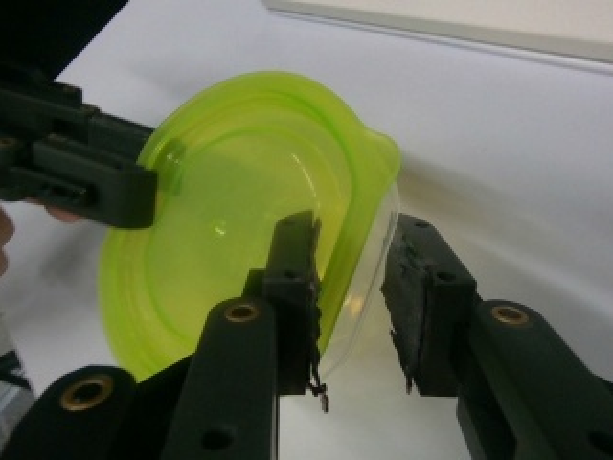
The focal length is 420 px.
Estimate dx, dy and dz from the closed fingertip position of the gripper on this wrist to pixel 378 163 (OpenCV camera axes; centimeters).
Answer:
(0.9, -2.3, -0.6)

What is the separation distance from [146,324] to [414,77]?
16.6 cm

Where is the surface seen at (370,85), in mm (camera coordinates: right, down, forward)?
(34, -76, 218)

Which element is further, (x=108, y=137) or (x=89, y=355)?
(x=89, y=355)

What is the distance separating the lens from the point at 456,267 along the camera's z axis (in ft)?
0.259

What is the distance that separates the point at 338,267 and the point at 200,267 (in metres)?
0.059

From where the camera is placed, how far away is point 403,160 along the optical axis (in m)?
0.187

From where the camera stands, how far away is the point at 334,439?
0.147 metres

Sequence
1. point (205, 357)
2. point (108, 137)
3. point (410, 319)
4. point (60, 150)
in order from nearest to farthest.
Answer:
point (205, 357), point (410, 319), point (60, 150), point (108, 137)

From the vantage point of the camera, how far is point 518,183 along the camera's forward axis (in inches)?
6.25

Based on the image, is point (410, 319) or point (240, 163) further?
point (240, 163)

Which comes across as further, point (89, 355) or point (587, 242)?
point (89, 355)

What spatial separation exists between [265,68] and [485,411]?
0.244 meters

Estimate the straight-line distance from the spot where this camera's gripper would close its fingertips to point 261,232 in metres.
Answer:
0.028

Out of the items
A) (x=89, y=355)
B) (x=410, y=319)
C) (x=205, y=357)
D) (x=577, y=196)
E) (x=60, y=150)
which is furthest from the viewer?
(x=89, y=355)

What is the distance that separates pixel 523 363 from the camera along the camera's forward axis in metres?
0.059

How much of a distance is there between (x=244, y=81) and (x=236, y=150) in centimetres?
2.4

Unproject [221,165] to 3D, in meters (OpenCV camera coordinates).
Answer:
(-0.029, -0.022, 0.140)

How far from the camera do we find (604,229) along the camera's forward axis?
0.138 meters

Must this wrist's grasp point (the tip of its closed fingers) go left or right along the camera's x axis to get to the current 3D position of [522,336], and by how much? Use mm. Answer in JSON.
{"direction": "right", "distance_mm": 24}

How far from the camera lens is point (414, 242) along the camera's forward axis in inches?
3.54

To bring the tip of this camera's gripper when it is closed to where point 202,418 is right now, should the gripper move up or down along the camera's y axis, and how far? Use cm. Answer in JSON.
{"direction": "down", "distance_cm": 1.6}

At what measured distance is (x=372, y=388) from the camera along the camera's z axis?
14.9 cm

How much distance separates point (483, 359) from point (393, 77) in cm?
17.8

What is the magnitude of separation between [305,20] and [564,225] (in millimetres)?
205

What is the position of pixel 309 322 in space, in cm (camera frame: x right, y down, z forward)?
(0.1, 1.7, 7.7)

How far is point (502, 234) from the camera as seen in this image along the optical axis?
153 mm
